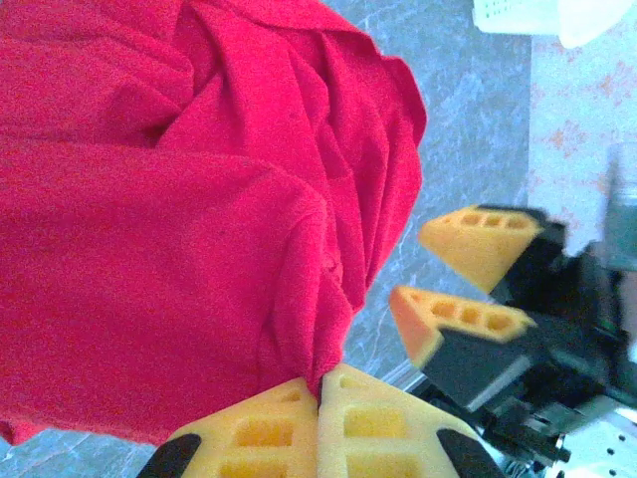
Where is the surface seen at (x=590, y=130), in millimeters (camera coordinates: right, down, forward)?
(424, -167, 593)

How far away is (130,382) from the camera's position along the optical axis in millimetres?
160

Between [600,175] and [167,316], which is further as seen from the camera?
[600,175]

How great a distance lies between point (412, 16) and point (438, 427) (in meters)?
0.419

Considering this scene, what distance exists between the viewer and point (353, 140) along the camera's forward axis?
320 millimetres

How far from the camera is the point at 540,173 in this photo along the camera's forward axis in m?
0.662

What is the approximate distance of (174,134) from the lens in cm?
21.4

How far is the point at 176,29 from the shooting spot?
8.90 inches

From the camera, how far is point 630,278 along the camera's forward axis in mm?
159

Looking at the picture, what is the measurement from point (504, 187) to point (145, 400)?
0.558 m

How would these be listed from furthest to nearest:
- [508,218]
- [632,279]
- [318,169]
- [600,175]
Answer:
[600,175], [318,169], [508,218], [632,279]

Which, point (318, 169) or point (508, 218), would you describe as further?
point (318, 169)

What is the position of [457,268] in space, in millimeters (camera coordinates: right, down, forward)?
(89, 18, 243)

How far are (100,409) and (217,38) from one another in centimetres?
20.9

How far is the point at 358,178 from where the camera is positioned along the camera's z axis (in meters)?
0.331

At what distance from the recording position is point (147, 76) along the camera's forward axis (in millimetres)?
206

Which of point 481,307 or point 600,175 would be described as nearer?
point 481,307

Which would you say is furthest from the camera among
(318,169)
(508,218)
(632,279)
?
(318,169)

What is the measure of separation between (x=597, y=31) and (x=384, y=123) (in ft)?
0.945

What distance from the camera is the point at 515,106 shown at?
56.0 cm

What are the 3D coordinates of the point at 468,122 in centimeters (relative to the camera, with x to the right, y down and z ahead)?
(19.2, -14.5, 48.3)

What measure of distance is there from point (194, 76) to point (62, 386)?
0.179 metres

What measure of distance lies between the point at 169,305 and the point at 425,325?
0.113 metres
